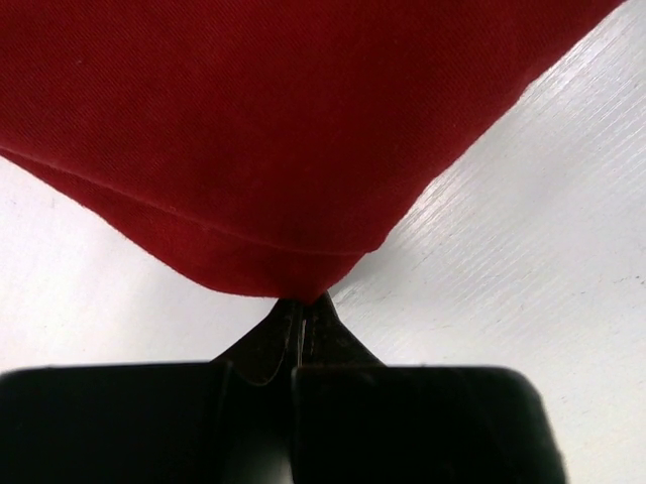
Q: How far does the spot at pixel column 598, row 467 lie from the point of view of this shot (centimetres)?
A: 19.2 centimetres.
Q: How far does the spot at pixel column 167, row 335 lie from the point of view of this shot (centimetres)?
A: 16.4 centimetres.
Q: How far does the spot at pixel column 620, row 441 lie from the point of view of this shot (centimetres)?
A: 18.1 centimetres.
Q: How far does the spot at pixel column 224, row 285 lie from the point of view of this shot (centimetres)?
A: 12.2 centimetres.
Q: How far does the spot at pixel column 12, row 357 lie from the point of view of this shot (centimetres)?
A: 17.6 centimetres.
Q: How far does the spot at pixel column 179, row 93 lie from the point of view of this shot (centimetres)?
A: 9.2 centimetres.
